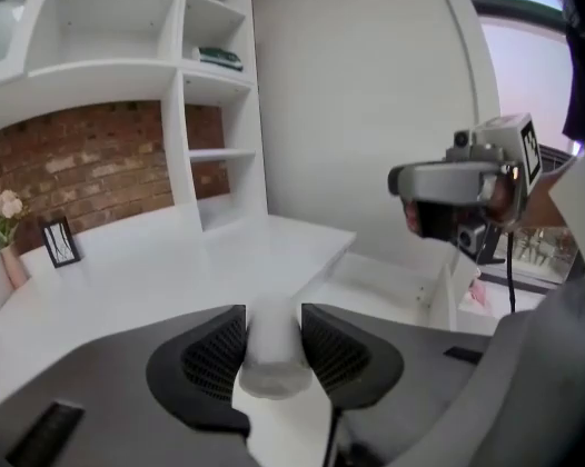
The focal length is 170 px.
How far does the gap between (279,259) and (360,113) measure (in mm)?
700

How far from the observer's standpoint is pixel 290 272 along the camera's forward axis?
34.9cm

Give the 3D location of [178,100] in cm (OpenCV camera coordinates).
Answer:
(-30.6, -36.2, 31.4)

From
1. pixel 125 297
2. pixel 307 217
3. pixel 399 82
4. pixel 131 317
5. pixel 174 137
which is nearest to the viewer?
pixel 131 317

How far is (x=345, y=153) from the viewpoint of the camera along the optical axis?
72.6cm

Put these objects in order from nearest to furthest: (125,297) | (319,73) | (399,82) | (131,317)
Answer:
(131,317), (125,297), (399,82), (319,73)

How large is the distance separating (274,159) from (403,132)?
70.1cm

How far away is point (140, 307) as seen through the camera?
225mm

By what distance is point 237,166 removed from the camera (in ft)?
2.180

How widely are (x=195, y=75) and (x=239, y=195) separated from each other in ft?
1.644

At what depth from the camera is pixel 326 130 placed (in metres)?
0.726

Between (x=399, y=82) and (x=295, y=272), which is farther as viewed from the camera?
(x=399, y=82)

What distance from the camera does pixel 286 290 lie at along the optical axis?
0.303m

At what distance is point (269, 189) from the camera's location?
1075 mm

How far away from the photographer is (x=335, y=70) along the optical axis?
1.865ft

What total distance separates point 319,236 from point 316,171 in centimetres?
47.9

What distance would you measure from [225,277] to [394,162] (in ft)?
2.448

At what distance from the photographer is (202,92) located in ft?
1.435

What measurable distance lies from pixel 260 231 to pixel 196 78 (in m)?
0.539

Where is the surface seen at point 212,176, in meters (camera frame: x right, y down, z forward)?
(-0.403, -0.290, 0.764)

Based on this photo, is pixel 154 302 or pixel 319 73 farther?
pixel 319 73

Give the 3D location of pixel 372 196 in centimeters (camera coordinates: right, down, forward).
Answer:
(37.0, -16.7, 73.7)

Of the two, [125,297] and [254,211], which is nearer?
[125,297]
